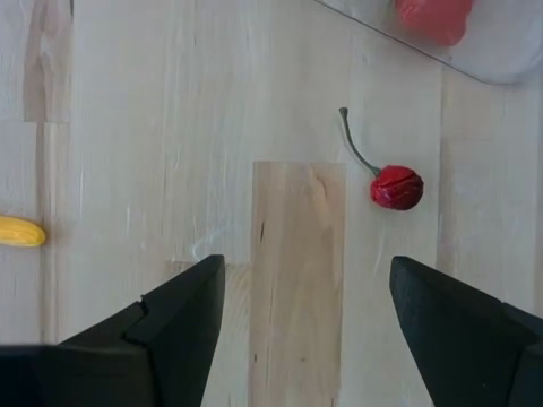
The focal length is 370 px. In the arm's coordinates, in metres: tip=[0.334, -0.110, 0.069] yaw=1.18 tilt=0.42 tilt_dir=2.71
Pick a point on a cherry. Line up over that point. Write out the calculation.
Cherry: pixel (397, 188)
Spot straight below the gripper: (295, 257)
Error right in the picture ≈ 0.043 m
Error up in the picture ≈ 0.030 m
Picture right, in the arm's axes = (cos(yaw), sin(yaw)) = (cos(1.18), sin(1.18)) = (0.381, 0.925)
Picture up, in the arm's axes = (-sin(yaw), cos(yaw)) = (-0.925, 0.381)
Move = error right * picture right + error up * picture up = 0.043 * (0.381, 0.925) + 0.030 * (-0.925, 0.381) = (-0.011, 0.051) m
New position = tip + move = (0.334, -0.110) + (-0.011, 0.051) = (0.323, -0.059) m
Distance to move = sqrt((-0.011)^2 + 0.051^2) = 0.052 m
Lined up before moving (within 0.02 m)? 0.052 >= 0.02, so no
